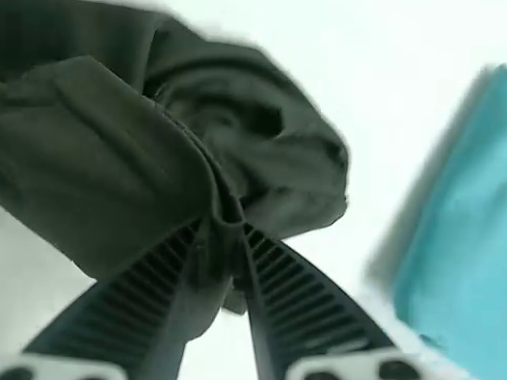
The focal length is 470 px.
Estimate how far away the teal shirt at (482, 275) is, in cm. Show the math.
Physical span ≈ 14.0 cm
Endpoints: (482, 92), (482, 379)
Span in pixels = 379 − 92 = 287 px
Distance = focal length × physical span ÷ span in pixels = 470 × 14.0 ÷ 287 = 22.9 cm
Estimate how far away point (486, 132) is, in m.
0.230
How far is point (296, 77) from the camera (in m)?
0.236
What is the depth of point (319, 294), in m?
0.100
